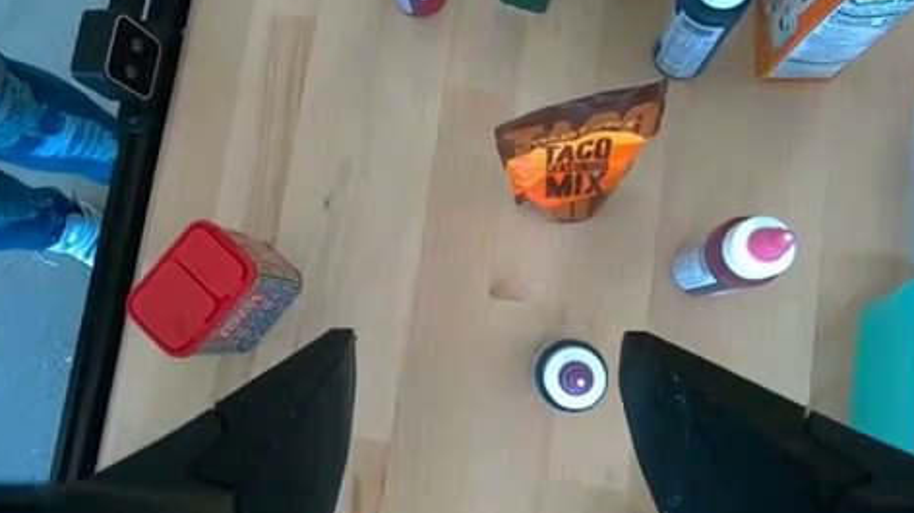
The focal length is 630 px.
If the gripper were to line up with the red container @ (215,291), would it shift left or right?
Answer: My answer: left.
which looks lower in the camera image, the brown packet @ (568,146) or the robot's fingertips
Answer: In the camera image, the robot's fingertips appear lower than the brown packet @ (568,146).
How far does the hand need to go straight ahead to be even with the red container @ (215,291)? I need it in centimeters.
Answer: Estimated 19.9 centimeters.
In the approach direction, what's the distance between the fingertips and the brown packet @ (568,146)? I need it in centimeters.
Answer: Looks like 21.2 centimeters.
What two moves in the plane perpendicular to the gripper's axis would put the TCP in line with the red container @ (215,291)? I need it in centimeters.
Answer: Move 12.4 centimeters left and 7.7 centimeters down.
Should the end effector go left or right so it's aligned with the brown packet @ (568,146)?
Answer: From what I can see, right.
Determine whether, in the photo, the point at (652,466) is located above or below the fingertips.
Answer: The point at (652,466) appears below the fingertips in the photo.
